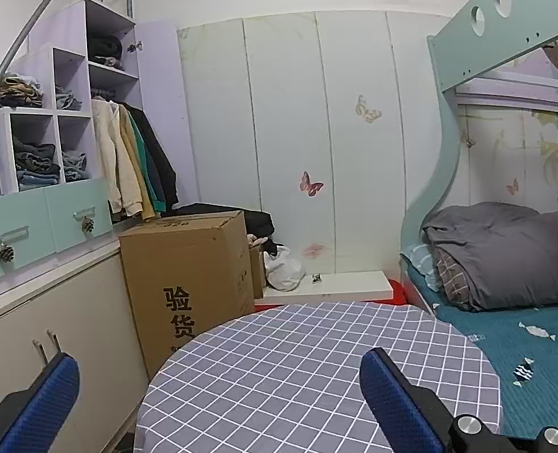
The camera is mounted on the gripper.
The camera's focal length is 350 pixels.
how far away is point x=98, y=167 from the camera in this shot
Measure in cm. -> Its depth is about 134.3 centimetres.
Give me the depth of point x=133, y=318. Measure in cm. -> Point x=133, y=318 sits about 135.0 centimetres away.
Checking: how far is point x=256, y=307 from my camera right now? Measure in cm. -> 162.5 centimetres, roughly.
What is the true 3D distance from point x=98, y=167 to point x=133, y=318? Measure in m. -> Close to 0.669 metres.
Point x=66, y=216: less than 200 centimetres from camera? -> Yes
